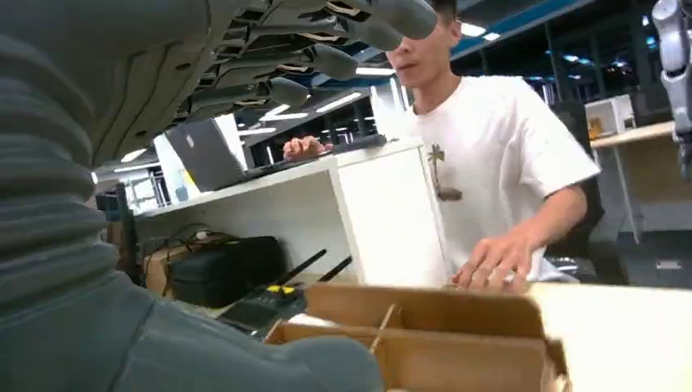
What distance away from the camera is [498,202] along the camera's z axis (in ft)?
2.402
